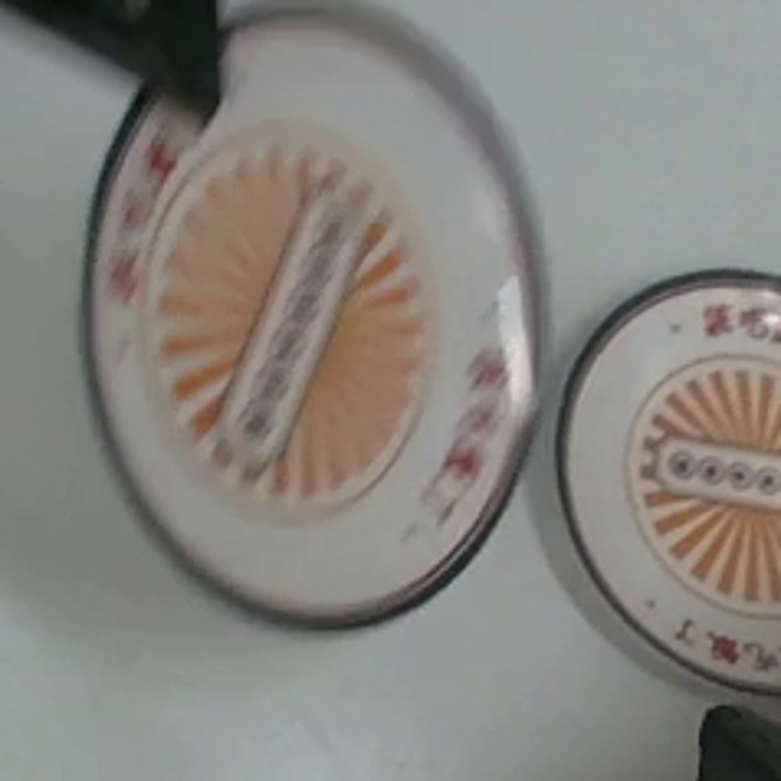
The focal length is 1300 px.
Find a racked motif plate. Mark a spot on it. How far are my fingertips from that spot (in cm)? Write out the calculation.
Where the fingertips would meet: pixel (321, 741), depth ≈ 14.9 cm
Racked motif plate: pixel (759, 480), depth ≈ 53.0 cm
Forward = object depth - fingertip depth = 53.0 - 14.9 = 38.1 cm
Right of the fingertips ≈ 16.6 cm
Down from the fingertips ≈ -5.7 cm
Distance = √(forward² + right² + down²) = √(38.1² + 16.6² + (-5.7)²) = 41.9 cm
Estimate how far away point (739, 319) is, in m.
0.540
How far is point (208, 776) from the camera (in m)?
0.457
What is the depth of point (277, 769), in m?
0.462
